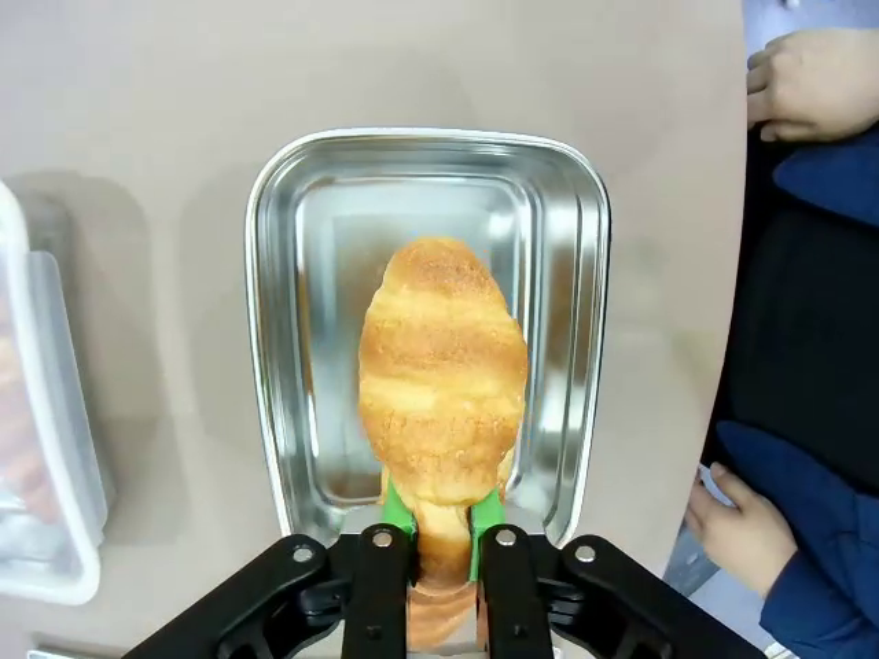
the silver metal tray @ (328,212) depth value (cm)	20
